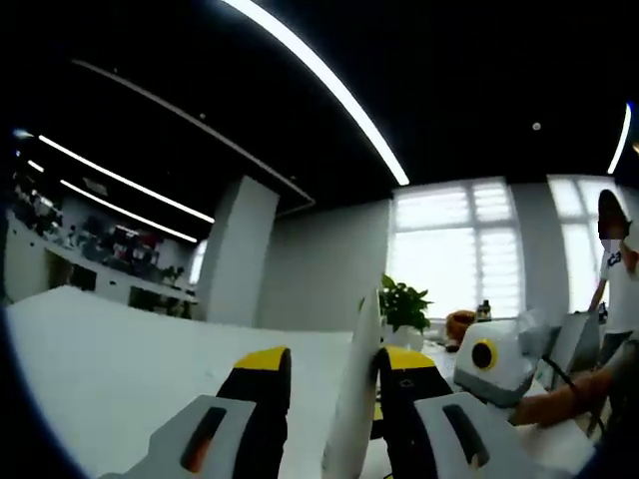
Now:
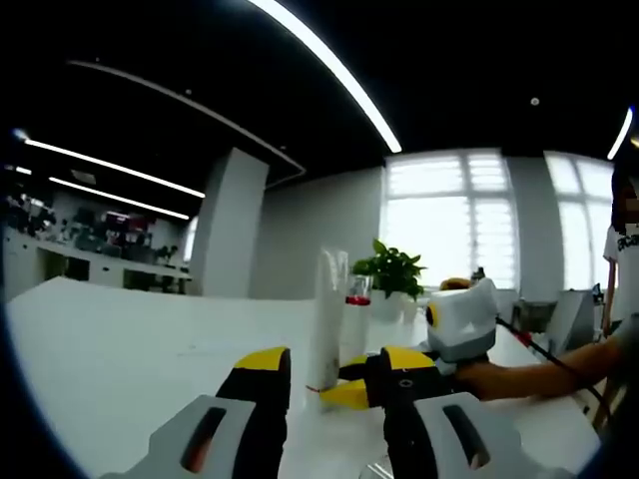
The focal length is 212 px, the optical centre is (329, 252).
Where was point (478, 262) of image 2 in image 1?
[484, 294]
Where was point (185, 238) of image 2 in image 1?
[192, 260]
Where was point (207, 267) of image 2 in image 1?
[213, 292]
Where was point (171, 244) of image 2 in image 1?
[177, 266]
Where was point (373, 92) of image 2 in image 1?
[382, 125]
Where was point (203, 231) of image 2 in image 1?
[211, 255]
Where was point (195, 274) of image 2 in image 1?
[201, 299]
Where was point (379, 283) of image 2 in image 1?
[387, 318]
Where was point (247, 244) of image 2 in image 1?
[254, 273]
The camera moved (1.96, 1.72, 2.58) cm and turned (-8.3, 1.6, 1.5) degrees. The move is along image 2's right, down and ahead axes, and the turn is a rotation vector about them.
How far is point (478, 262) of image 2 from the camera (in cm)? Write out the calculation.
In image 1: (484, 294)
Lens distortion: too large to triangulate
Depth ≈ 189.4 cm
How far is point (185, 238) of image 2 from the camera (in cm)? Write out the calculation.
In image 1: (192, 260)
Lens distortion: too large to triangulate
Depth ≈ 416.8 cm
